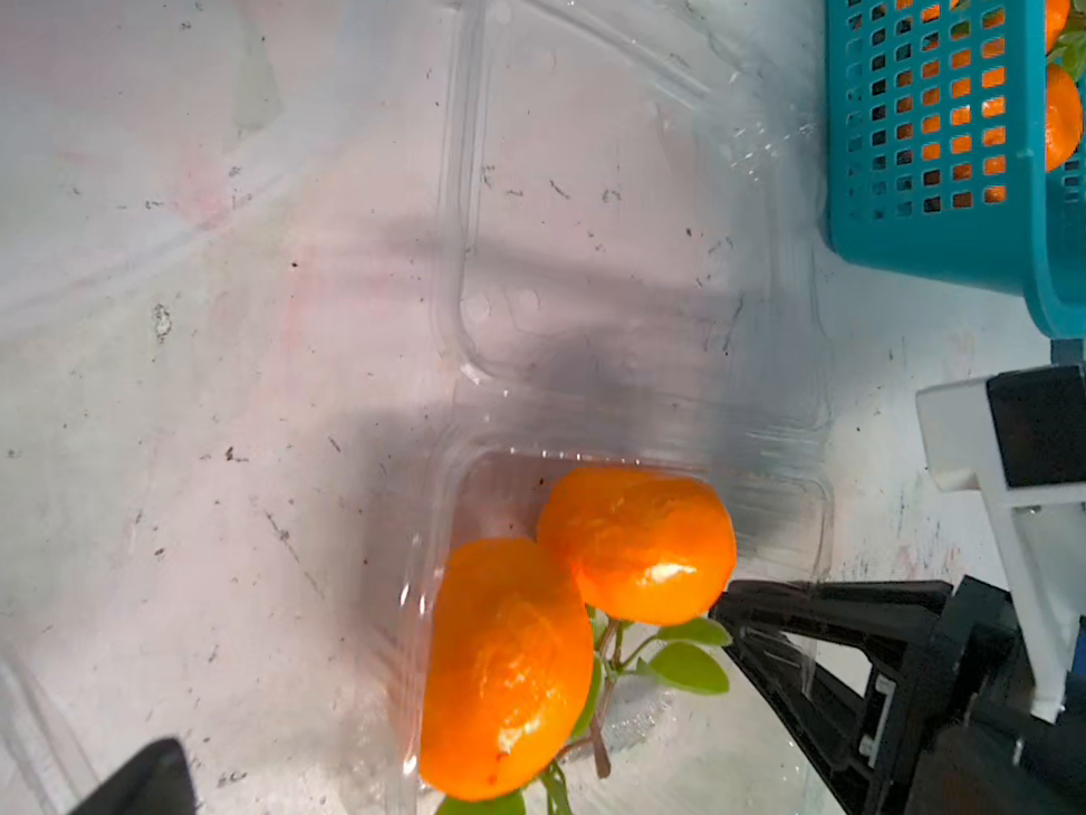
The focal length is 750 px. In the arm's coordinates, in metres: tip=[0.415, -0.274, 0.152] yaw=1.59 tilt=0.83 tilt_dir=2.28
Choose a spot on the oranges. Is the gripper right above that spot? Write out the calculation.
Oranges: pixel (558, 623)
Spot straight below the gripper: (233, 527)
Error right in the picture ≈ 0.067 m
Error up in the picture ≈ -0.024 m
Picture right, in the arm's axes = (cos(yaw), sin(yaw)) = (cos(1.59), sin(1.59)) = (-0.019, 1.000)
Picture up, in the arm's axes = (-sin(yaw), cos(yaw)) = (-1.000, -0.019)
Move = error right × picture right + error up × picture up = 0.067 × (-0.019, 1.000) + (-0.024) × (-1.000, -0.019) = (0.023, 0.067) m
Goal = tip + move = (0.415, -0.274) + (0.023, 0.067) = (0.438, -0.207) m
Distance to move = √(0.023² + 0.067²) = 0.071 m
Lined up (within 0.02 m)? 0.071 ≥ 0.02, so no
